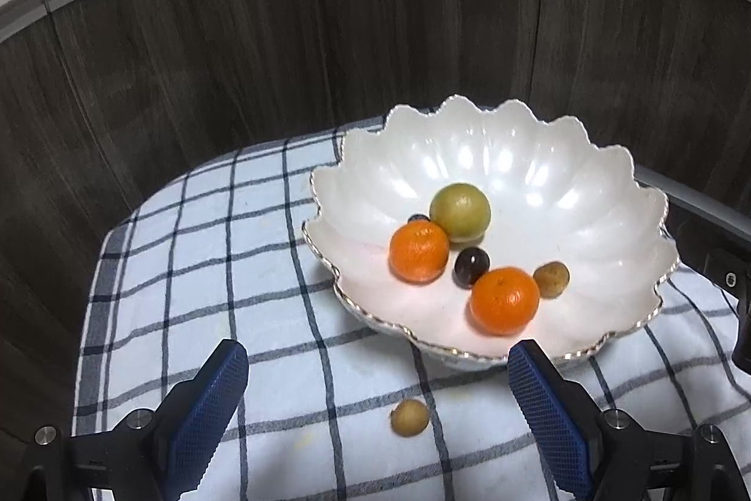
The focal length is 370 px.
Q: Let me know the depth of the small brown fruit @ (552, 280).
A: Approx. 0.245 metres
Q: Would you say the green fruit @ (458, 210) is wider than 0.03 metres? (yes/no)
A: Yes
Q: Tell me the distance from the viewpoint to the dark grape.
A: Approx. 0.260 metres
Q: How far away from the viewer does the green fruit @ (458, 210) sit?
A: Approx. 0.273 metres
